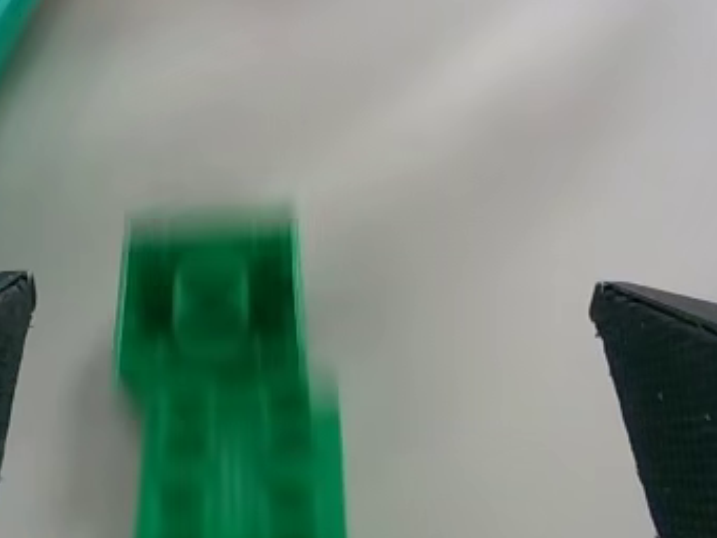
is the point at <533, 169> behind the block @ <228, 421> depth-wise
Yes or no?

yes

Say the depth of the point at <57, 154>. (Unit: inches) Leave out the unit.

7.8

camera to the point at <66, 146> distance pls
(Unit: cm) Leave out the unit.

19.9

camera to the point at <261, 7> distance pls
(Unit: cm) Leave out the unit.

22.6

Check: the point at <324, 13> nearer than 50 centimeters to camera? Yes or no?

yes

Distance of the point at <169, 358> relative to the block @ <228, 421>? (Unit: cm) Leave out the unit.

1.8

